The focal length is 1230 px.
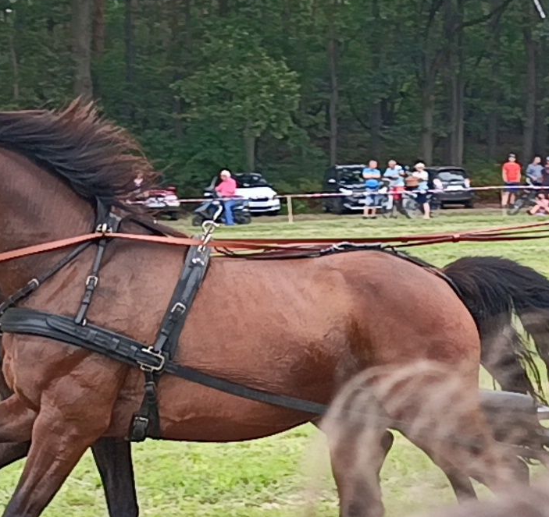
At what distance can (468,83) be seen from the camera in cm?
4319

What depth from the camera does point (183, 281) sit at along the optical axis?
14.7 ft

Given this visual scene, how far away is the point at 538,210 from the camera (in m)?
27.1

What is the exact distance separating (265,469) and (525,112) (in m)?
37.5

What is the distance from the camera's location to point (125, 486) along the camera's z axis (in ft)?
15.9

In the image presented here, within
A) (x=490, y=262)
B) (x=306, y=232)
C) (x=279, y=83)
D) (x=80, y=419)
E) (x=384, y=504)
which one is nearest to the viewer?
(x=384, y=504)

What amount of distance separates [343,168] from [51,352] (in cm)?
3068

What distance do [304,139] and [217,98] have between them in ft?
12.5

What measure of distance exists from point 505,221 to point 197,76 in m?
13.5

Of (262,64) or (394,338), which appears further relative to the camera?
(262,64)

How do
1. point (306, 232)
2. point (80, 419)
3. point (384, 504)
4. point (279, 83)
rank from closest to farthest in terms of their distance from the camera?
point (384, 504), point (80, 419), point (306, 232), point (279, 83)

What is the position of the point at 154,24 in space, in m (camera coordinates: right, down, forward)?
(-3.86, -7.53, 39.34)

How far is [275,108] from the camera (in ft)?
116

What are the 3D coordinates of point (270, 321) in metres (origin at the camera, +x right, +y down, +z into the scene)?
(-0.01, 0.23, 4.52)

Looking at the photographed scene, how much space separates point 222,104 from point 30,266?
102 ft

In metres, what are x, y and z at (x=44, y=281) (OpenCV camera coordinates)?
(-0.85, 0.08, 4.52)

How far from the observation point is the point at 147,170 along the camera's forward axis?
4963 mm

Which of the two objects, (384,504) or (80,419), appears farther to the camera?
(80,419)

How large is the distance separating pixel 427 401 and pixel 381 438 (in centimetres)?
8

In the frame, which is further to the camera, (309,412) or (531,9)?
(531,9)

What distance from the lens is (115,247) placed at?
4.58 m

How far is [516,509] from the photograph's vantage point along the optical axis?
2.27 feet

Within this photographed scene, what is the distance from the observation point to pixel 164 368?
14.5 feet
